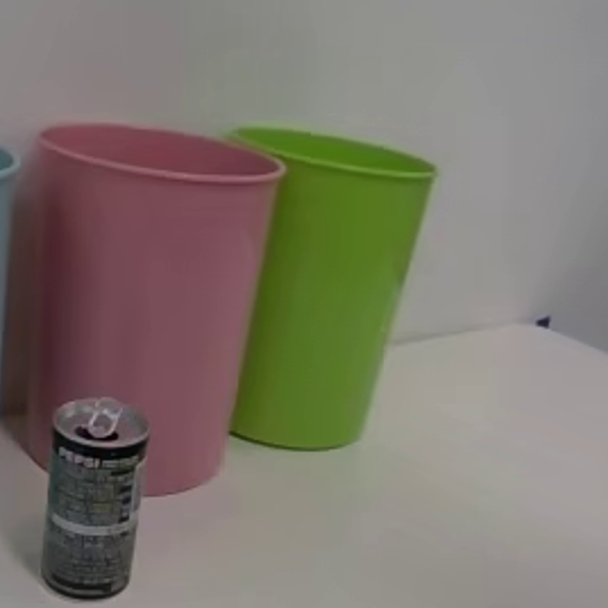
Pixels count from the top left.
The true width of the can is 5 centimeters.
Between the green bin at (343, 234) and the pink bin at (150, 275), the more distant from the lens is the green bin.
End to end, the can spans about 11 centimeters.
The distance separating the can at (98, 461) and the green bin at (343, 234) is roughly 27 centimeters.
